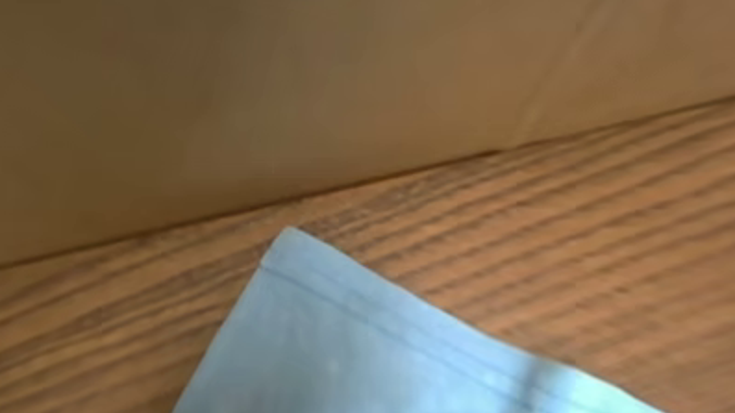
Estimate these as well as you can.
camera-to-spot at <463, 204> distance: 205 mm.
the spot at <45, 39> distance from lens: 104 mm.
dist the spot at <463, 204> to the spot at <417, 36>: 81 mm.
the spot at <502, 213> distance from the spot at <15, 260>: 158 mm.
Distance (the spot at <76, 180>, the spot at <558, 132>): 155 mm.
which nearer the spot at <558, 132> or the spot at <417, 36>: The spot at <417, 36>.
